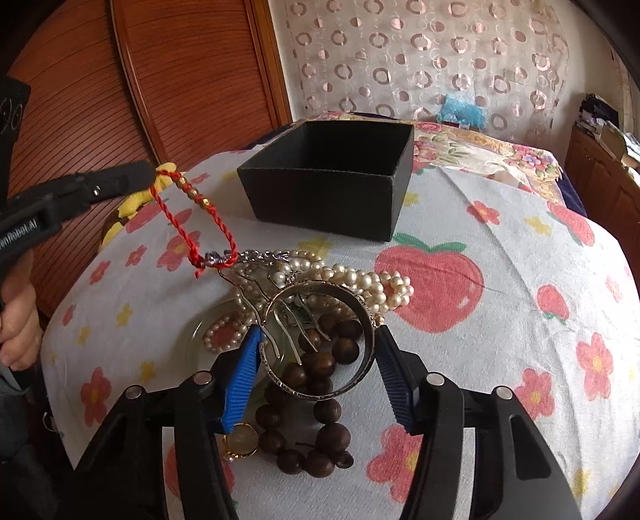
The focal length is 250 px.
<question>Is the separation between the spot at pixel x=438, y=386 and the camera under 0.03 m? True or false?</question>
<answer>False</answer>
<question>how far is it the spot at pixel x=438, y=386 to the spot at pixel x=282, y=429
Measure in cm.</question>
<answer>8.2 cm</answer>
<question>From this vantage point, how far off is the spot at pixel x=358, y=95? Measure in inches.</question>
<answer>64.2 in</answer>
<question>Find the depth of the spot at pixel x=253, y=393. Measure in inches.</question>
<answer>4.8 in</answer>
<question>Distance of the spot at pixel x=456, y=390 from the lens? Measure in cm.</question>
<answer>6.3 cm</answer>
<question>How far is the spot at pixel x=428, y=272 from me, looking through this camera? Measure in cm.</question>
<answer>15.7 cm</answer>
